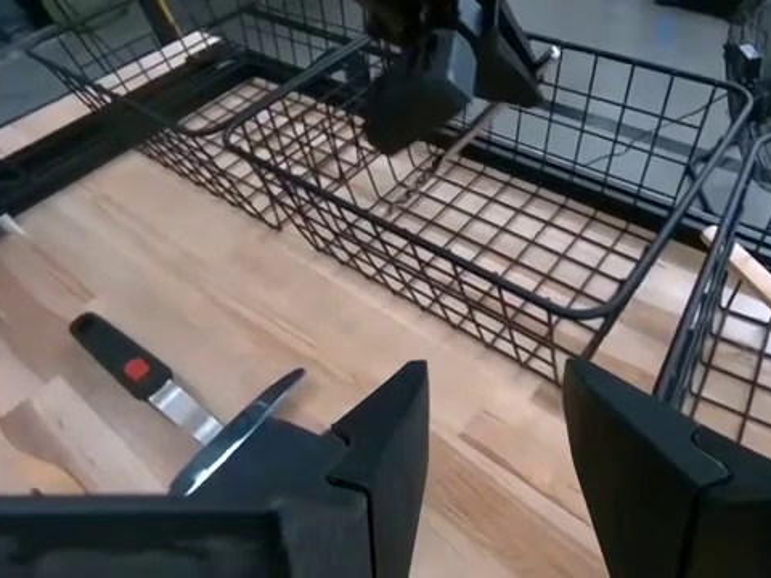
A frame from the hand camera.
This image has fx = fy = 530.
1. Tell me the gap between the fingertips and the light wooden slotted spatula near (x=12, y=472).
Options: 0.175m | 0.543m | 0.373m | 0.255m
0.373m
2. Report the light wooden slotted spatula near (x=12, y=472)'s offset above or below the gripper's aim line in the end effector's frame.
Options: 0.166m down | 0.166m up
0.166m down
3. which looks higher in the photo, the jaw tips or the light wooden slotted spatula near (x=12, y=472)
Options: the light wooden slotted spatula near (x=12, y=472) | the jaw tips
the jaw tips
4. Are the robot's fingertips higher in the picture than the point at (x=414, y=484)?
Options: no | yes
yes
